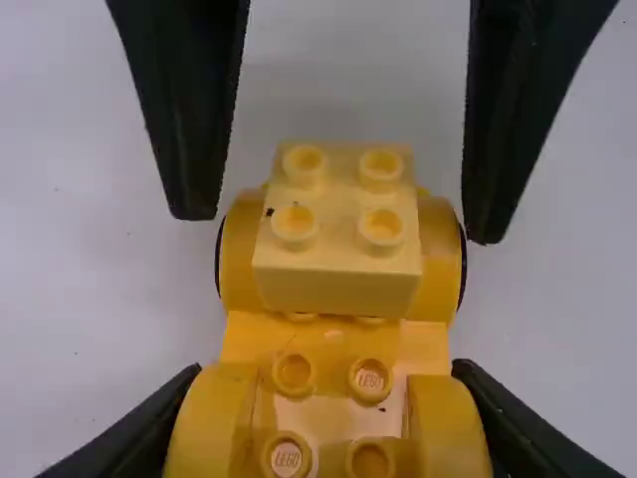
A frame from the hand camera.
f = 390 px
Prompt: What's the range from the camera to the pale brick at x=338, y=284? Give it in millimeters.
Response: 76 mm

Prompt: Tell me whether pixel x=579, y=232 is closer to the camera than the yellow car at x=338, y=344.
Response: no

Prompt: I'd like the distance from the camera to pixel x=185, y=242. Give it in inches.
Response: 5.0 in

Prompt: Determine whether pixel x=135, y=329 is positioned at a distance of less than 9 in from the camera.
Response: yes

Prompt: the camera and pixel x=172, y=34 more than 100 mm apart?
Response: no

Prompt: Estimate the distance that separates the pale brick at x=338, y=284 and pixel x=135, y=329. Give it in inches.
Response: 2.8 in

